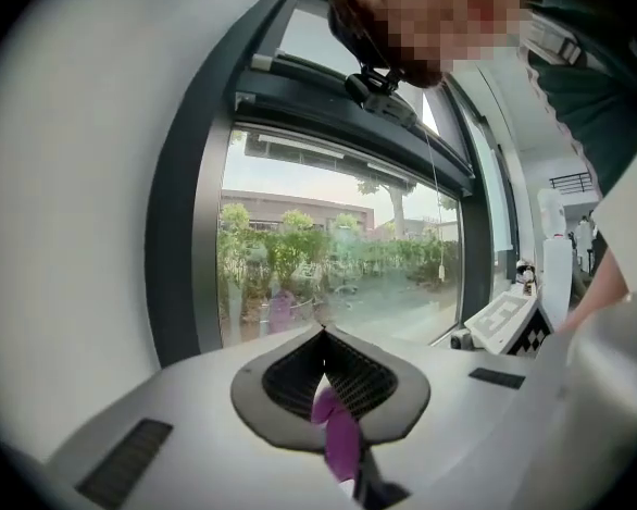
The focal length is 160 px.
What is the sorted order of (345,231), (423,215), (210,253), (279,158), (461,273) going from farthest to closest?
(461,273) → (423,215) → (345,231) → (279,158) → (210,253)

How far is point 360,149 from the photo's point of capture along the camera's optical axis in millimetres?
313

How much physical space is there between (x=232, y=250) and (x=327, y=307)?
0.692 feet

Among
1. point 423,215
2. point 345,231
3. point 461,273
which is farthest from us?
point 461,273

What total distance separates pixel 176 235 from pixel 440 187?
2.308 ft

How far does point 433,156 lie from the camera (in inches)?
13.73

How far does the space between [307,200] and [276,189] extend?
0.060 meters

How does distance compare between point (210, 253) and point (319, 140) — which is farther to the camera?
point (319, 140)

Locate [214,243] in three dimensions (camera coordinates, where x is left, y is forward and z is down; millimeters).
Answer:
(147, 210, -16)

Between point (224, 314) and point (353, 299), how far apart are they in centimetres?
25.8

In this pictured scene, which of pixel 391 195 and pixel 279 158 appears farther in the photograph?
pixel 391 195

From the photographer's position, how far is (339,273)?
33.7 centimetres

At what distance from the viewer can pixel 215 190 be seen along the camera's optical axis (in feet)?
0.633

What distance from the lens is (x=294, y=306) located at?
0.300 metres

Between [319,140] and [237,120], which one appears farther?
[319,140]

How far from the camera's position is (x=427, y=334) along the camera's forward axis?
1.602 ft

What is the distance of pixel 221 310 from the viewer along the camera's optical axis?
244 millimetres

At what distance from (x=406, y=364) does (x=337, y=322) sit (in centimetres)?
30.0

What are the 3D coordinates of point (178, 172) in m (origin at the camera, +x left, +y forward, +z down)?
(0.124, 0.109, -0.071)

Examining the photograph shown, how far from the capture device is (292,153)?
0.276 metres

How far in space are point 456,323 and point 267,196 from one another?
85.2 cm

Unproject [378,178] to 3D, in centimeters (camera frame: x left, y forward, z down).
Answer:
(-14.9, 36.5, -18.7)

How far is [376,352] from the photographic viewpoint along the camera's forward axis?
0.070m
